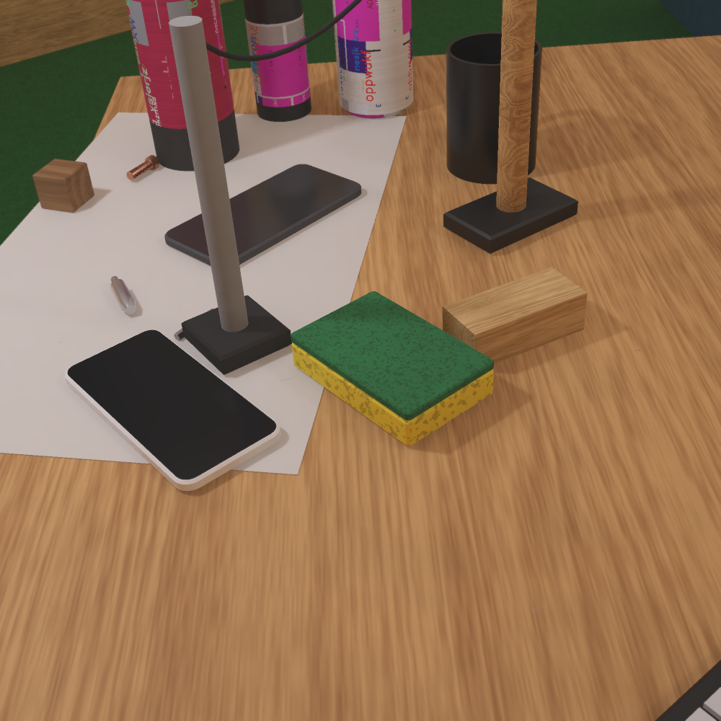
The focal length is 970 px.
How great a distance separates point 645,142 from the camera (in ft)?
2.821

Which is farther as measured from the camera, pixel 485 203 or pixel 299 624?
pixel 485 203

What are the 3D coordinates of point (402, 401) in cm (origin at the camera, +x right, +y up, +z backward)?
(2.4, -2.3, -55.0)

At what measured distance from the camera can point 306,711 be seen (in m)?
0.426

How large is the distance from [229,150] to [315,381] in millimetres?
340

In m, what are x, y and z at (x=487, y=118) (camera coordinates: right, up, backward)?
(0.101, 0.194, -0.779)

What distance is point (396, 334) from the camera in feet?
1.976

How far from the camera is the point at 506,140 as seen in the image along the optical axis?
27.84 inches

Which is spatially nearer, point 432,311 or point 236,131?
point 432,311

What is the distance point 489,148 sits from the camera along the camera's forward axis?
2.604 feet

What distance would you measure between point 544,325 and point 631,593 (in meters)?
0.204

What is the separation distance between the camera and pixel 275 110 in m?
0.932

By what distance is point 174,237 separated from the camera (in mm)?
752

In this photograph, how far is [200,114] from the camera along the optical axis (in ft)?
1.785

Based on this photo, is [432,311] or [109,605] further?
[432,311]

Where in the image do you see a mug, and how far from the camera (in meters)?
(480,107), 0.774 meters

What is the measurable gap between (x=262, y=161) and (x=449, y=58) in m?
0.196

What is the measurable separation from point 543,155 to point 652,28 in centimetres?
265.0
